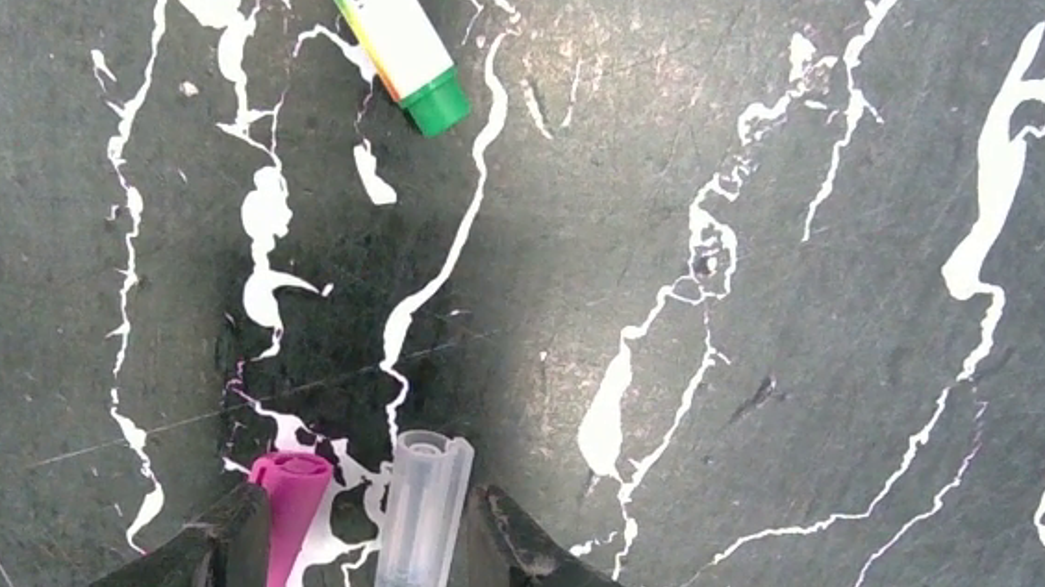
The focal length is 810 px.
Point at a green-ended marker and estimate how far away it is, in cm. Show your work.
Pixel: (390, 37)
Opposite edges: (364, 50), (426, 13)
Size in pixels = sqrt((426 - 364)**2 + (50 - 13)**2) = 72 px
Physical size ~ 1.1 cm
Depth = focal length * physical size / size in pixels = 810 * 1.1 / 72 = 12.4 cm
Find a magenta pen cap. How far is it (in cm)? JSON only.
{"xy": [288, 528], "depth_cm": 16.0}
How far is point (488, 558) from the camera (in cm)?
11.3
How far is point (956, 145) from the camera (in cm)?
13.7
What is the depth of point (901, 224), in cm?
14.2
